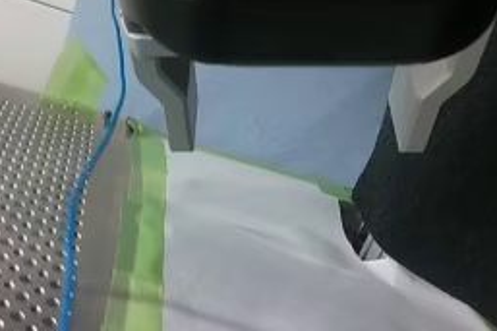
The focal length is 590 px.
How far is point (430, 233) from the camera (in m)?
0.695
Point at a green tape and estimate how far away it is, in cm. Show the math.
Location: (76, 84)
Opposite edges: (54, 66), (106, 83)
Span in the image = √((106 − 54)² + (83 − 66)²) = 55 px
True span ≈ 6.9 cm
Depth = focal length × true span / span in the image = 590 × 6.9 / 55 = 74.0 cm
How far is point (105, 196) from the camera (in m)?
0.565
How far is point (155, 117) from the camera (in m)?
0.979
